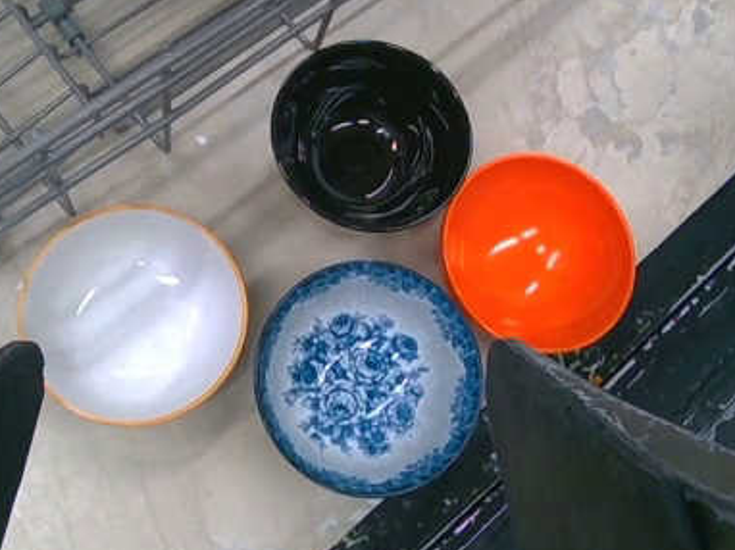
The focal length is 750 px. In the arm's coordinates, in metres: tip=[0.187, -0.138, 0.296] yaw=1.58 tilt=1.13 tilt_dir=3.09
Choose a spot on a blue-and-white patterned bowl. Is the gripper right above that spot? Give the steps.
Blue-and-white patterned bowl: at (368, 375)
Going straight down, the gripper lands at: (218, 420)
Gap right in the picture: about 0.084 m
Gap up in the picture: about 0.024 m
Picture right, in the arm's axes = (cos(yaw), sin(yaw)) = (cos(1.58), sin(1.58)) = (-0.009, 1.000)
Picture up, in the arm's axes = (-sin(yaw), cos(yaw)) = (-1.000, -0.009)
Move = gap right * picture right + gap up * picture up = 0.084 * (-0.009, 1.000) + 0.024 * (-1.000, -0.009) = (-0.025, 0.084) m
Goal = tip + move = (0.187, -0.138) + (-0.025, 0.084) = (0.162, -0.054) m
Length of the move = sqrt((-0.025)^2 + 0.084^2) = 0.088 m
Lined up (within 0.02 m)? 0.088 >= 0.02, so no
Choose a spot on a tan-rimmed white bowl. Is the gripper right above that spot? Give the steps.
Tan-rimmed white bowl: at (135, 312)
Going straight down, the gripper lands at: (218, 420)
Gap right in the picture: about -0.047 m
Gap up in the picture: about 0.056 m
Picture right, in the arm's axes = (cos(yaw), sin(yaw)) = (cos(1.58), sin(1.58)) = (-0.009, 1.000)
Picture up, in the arm's axes = (-sin(yaw), cos(yaw)) = (-1.000, -0.009)
Move = gap right * picture right + gap up * picture up = -0.047 * (-0.009, 1.000) + 0.056 * (-1.000, -0.009) = (-0.056, -0.048) m
Goal = tip + move = (0.187, -0.138) + (-0.056, -0.048) = (0.131, -0.186) m
Length of the move = sqrt((-0.056)^2 + (-0.048)^2) = 0.074 m
Lined up (within 0.02 m)? 0.074 >= 0.02, so no
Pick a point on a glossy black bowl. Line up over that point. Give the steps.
Glossy black bowl: at (372, 133)
Going straight down, the gripper lands at: (218, 420)
Gap right in the picture: about 0.087 m
Gap up in the picture: about 0.168 m
Picture right, in the arm's axes = (cos(yaw), sin(yaw)) = (cos(1.58), sin(1.58)) = (-0.009, 1.000)
Picture up, in the arm's axes = (-sin(yaw), cos(yaw)) = (-1.000, -0.009)
Move = gap right * picture right + gap up * picture up = 0.087 * (-0.009, 1.000) + 0.168 * (-1.000, -0.009) = (-0.169, 0.085) m
Goal = tip + move = (0.187, -0.138) + (-0.169, 0.085) = (0.018, -0.053) m
Length of the move = sqrt((-0.169)^2 + 0.085^2) = 0.189 m
Lined up already (within 0.02 m)? 0.189 >= 0.02, so no
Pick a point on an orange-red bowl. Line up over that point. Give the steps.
Orange-red bowl: at (537, 249)
Going straight down, the gripper lands at: (218, 420)
Gap right in the picture: about 0.184 m
Gap up in the picture: about 0.098 m
Picture right, in the arm's axes = (cos(yaw), sin(yaw)) = (cos(1.58), sin(1.58)) = (-0.009, 1.000)
Picture up, in the arm's axes = (-sin(yaw), cos(yaw)) = (-1.000, -0.009)
Move = gap right * picture right + gap up * picture up = 0.184 * (-0.009, 1.000) + 0.098 * (-1.000, -0.009) = (-0.100, 0.183) m
Goal = tip + move = (0.187, -0.138) + (-0.100, 0.183) = (0.087, 0.045) m
Length of the move = sqrt((-0.100)^2 + 0.183^2) = 0.209 m
Lined up already (within 0.02 m)? 0.209 >= 0.02, so no
